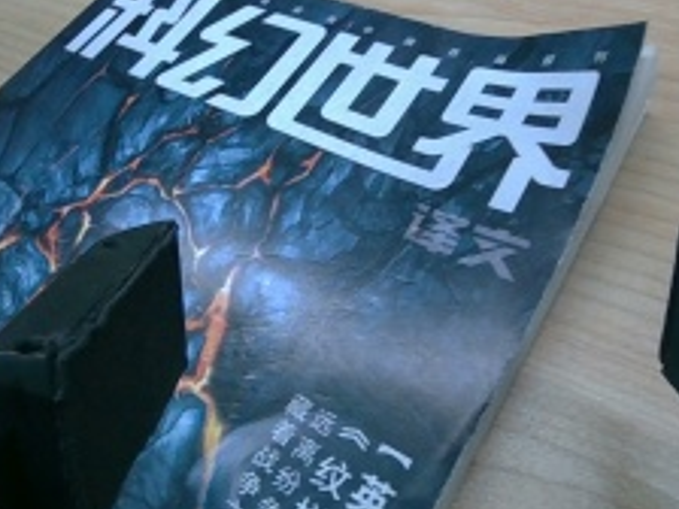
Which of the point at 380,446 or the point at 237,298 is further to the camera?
the point at 237,298

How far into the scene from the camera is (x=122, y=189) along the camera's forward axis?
7.04 inches

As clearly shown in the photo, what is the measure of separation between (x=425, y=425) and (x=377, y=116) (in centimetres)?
8.3

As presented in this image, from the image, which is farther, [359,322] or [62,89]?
[62,89]

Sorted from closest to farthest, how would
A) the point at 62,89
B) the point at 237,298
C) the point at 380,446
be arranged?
1. the point at 380,446
2. the point at 237,298
3. the point at 62,89

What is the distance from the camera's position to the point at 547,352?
0.143 metres

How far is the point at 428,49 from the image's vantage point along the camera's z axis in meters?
0.182

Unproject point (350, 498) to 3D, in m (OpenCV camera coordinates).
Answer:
(0.002, 0.046, 0.127)

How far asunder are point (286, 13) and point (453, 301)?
4.50 inches

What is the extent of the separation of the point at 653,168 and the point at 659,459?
0.071 meters

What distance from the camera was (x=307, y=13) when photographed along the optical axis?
0.202m

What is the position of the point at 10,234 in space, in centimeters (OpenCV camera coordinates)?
(-8.8, -0.6, 18.0)

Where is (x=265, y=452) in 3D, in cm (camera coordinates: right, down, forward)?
(-1.5, 3.9, 13.4)

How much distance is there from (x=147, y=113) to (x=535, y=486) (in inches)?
5.61

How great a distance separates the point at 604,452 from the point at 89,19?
0.676 ft

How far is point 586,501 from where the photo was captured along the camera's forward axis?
0.127 metres

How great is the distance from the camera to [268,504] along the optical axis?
129 mm

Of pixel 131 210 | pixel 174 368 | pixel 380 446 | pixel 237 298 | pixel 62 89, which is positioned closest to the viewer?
pixel 174 368

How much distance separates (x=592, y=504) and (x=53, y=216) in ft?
0.484

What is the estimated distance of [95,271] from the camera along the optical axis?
8.3 centimetres

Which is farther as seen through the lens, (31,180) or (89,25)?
(89,25)

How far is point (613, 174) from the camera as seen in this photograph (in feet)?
0.516

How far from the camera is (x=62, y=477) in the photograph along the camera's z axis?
0.225 ft
